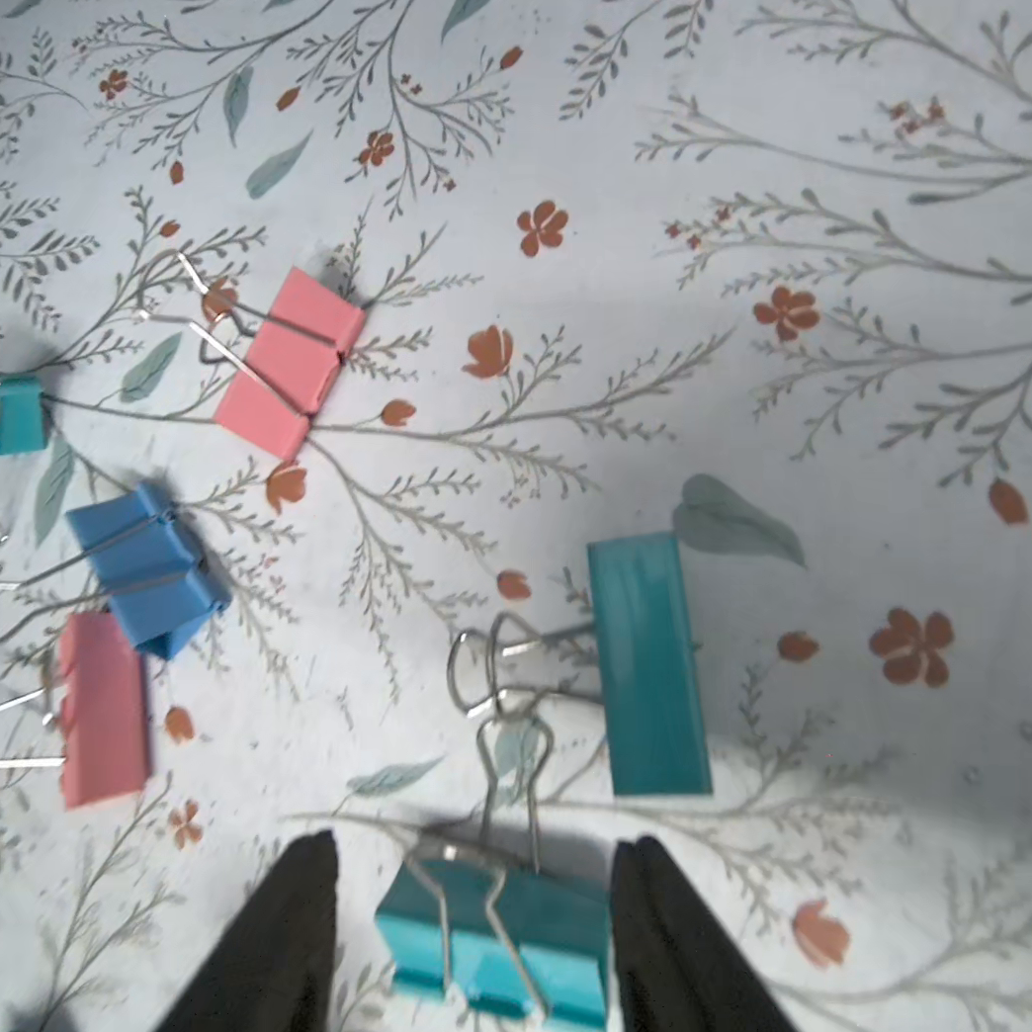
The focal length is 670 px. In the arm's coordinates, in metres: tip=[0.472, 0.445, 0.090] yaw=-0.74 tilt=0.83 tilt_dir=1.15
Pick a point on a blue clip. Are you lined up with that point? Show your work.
Blue clip: pixel (163, 592)
Spot straight below the gripper: (581, 810)
Offset right in the picture ≈ -0.120 m
Offset up in the picture ≈ 0.051 m
Picture right, in the arm's axes = (cos(yaw), sin(yaw)) = (cos(-0.74), sin(-0.74)) = (0.738, -0.674)
Picture up, in the arm's axes = (-sin(yaw), cos(yaw)) = (0.674, 0.738)
Move = offset right × picture right + offset up × picture up = -0.120 × (0.738, -0.674) + 0.051 × (0.674, 0.738) = (-0.054, 0.119) m
Target = tip + move = (0.472, 0.445) + (-0.054, 0.119) = (0.418, 0.564) m
Distance to move = √((-0.054)² + 0.119²) = 0.131 m
Lined up (within 0.02 m)? 0.131 ≥ 0.02, so no
